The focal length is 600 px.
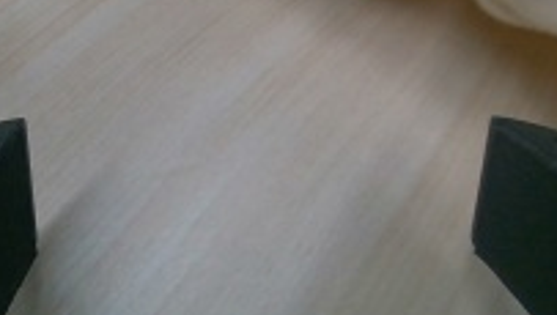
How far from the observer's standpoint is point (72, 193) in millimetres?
110

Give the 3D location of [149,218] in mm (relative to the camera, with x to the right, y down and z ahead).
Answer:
(-24, 11, 110)

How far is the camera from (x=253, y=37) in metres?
0.138

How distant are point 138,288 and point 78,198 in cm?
2.1

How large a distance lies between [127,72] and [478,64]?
0.080 meters

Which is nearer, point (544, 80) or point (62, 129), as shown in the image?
point (62, 129)

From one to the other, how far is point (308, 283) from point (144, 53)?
0.203 ft

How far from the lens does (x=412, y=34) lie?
14.6 centimetres

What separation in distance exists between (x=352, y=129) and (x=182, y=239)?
0.043 meters

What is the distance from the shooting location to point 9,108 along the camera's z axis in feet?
0.387

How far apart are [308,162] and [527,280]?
46 mm

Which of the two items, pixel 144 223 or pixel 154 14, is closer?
pixel 144 223

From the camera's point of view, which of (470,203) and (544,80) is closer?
(470,203)

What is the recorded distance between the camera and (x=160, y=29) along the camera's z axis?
0.135 meters

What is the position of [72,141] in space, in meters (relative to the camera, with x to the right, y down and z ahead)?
(-0.042, -0.003, 0.116)

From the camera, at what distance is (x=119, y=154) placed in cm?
11.6

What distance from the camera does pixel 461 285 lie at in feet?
0.371

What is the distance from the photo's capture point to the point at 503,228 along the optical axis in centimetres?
9.3

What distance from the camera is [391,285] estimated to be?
111 millimetres

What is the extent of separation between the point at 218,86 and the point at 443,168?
4.9cm

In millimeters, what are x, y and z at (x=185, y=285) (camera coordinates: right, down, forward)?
(-17, 23, 105)
